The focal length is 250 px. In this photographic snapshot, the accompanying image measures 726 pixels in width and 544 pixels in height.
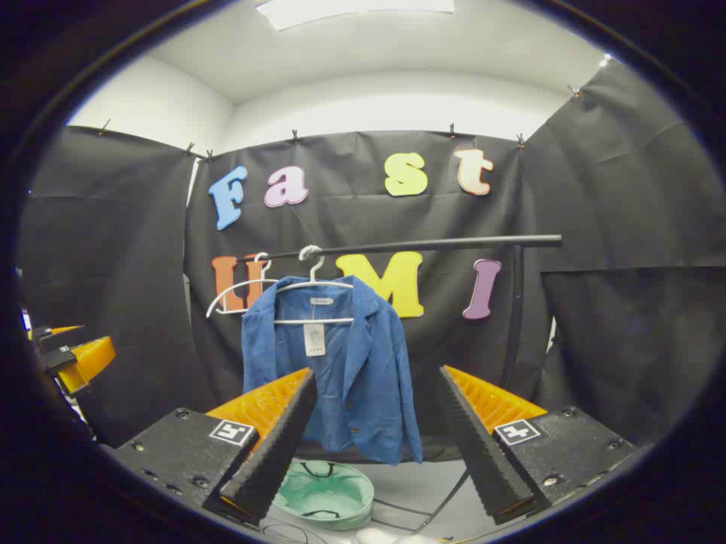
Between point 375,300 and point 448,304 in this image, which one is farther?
point 448,304

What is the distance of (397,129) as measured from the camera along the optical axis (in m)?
1.065

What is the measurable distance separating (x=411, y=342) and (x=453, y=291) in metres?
0.302

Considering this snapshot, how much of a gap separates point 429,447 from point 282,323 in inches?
51.01

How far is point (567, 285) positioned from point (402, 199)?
0.831 m

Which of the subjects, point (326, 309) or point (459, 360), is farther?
point (459, 360)

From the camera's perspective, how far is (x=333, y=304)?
57.7 cm

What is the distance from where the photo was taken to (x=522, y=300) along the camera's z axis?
281mm

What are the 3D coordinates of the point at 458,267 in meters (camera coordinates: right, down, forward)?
(0.403, -0.025, 0.968)

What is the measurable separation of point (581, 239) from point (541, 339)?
0.560m

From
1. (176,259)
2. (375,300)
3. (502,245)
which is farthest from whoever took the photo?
(176,259)

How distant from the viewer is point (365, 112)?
1.361 m

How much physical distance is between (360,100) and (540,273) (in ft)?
5.895

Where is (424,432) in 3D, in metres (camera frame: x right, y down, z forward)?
(0.320, 0.981, 1.006)

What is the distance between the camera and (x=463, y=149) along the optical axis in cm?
101.0

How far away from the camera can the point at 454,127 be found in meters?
1.058

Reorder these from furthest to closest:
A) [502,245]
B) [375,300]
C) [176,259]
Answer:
[176,259] > [375,300] > [502,245]

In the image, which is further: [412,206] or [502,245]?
[412,206]

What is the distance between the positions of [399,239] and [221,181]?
1.003m

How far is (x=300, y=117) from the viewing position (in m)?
1.420

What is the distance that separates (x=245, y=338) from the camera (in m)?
0.501

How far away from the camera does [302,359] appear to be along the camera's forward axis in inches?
22.29

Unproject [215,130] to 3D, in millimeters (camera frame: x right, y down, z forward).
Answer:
(-1223, -1312, 1367)
